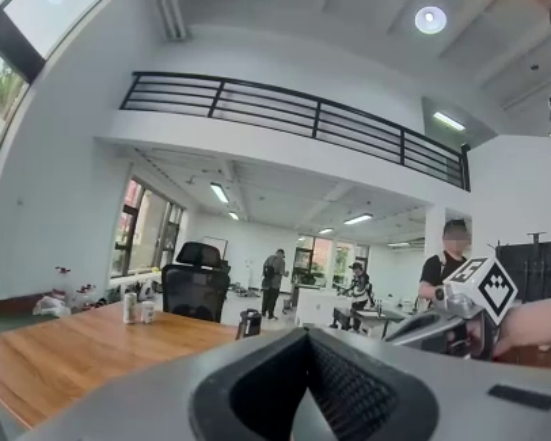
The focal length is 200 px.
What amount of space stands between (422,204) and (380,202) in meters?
1.053

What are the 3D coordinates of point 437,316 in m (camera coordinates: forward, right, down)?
(0.210, 0.216, 0.132)

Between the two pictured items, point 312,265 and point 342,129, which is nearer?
point 342,129

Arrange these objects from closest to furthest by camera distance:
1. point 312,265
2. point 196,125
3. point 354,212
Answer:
point 196,125 → point 354,212 → point 312,265

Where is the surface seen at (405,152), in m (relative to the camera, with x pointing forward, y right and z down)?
(3.024, 2.196, -1.198)

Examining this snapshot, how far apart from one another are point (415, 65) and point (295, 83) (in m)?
2.419

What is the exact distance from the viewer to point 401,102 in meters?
3.240

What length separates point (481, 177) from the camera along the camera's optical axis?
260.4 centimetres

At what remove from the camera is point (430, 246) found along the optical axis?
2653mm

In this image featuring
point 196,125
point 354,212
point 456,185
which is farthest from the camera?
point 354,212

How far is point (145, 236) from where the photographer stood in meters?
5.132

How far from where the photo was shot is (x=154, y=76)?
113.49 inches

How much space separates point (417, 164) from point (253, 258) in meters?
4.737

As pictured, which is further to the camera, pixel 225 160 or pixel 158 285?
pixel 158 285

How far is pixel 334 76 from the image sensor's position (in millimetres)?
3178

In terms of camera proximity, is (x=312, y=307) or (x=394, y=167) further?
(x=312, y=307)

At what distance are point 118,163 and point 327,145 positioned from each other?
11.769 ft

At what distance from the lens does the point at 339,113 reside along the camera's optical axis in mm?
3008

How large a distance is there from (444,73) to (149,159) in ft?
20.603

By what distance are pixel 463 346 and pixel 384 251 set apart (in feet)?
19.964

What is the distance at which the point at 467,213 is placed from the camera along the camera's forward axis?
2709 millimetres

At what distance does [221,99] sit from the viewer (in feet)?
9.401

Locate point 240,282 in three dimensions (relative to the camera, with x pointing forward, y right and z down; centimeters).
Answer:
(582.7, -102.4, 180.3)
